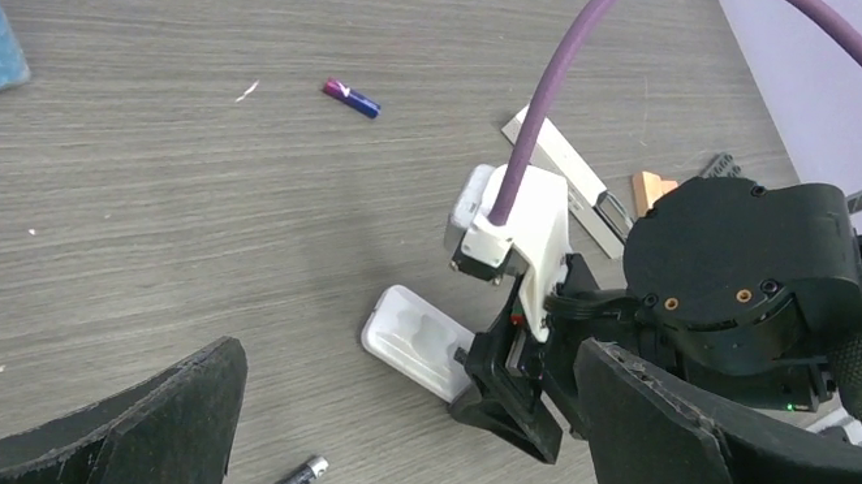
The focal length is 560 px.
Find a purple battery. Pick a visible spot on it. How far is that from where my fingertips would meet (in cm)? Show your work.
Where the fingertips would meet: pixel (418, 351), depth ≈ 14.9 cm
Purple battery: pixel (336, 90), depth ≈ 40.6 cm
Ahead = object depth - fingertip depth = 40.6 - 14.9 = 25.7 cm
Right of the fingertips ≈ -6.5 cm
Down from the fingertips ≈ -15.7 cm
Distance = √(ahead² + right² + down²) = √(25.7² + (-6.5)² + (-15.7)²) = 30.8 cm
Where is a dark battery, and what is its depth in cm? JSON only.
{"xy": [314, 467], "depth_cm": 31.7}
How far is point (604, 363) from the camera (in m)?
0.127
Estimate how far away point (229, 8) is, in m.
0.394
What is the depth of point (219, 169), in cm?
35.4
